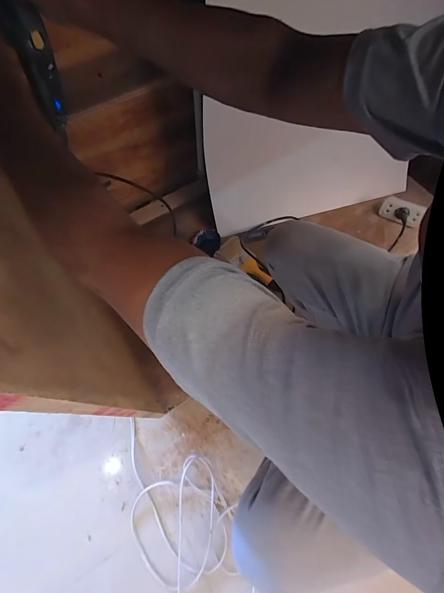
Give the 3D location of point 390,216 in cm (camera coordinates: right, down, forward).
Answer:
(46.8, -22.2, 81.2)

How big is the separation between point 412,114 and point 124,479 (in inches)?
32.43

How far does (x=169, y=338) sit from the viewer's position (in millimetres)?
170

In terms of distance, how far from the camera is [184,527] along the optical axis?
25.03 inches

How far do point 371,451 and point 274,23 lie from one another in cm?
39.5

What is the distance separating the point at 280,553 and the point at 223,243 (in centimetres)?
65.1

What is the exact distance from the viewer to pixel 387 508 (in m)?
0.108

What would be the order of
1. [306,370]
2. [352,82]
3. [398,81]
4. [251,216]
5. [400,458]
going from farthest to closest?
1. [251,216]
2. [352,82]
3. [398,81]
4. [306,370]
5. [400,458]

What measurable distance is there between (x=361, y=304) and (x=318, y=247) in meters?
0.115

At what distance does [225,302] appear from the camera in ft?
0.554

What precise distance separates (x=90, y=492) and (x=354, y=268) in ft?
2.448

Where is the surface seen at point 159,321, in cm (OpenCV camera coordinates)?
(-3.7, 1.5, 17.4)

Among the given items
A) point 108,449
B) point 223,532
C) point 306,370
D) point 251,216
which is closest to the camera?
point 306,370

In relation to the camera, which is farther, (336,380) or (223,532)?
(223,532)

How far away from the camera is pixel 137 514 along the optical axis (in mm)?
656

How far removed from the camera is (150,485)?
0.659 meters

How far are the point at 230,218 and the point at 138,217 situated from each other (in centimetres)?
26.6

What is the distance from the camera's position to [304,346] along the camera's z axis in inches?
5.60

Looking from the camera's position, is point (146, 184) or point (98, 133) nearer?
point (98, 133)

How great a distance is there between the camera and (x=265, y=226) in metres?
0.834

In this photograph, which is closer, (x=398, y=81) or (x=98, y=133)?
(x=398, y=81)

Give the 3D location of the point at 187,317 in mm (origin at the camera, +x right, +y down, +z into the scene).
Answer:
(-20, 12, 167)

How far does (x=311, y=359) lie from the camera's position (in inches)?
5.37
